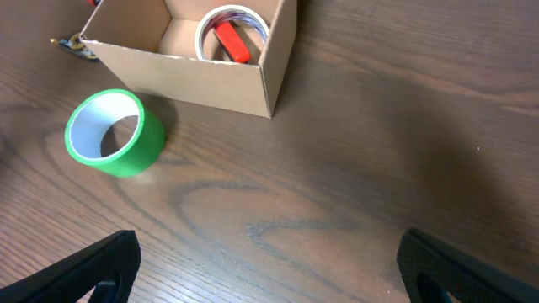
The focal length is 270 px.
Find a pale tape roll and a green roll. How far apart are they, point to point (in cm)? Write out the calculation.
Pale tape roll: at (221, 16), depth ≈ 32.6 cm
Green roll: at (113, 104), depth ≈ 31.9 cm
Difference in the image plane ≈ 16.6 cm
Depth difference = 32.6 - 31.9 = 0.7 cm
Straight-line distance = sqrt(difference in the image plane^2 + depth difference^2) = sqrt(16.6^2 + 0.7^2) = 16.6 cm
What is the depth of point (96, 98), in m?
0.302
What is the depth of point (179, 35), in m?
0.385
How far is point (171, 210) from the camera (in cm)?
29.7
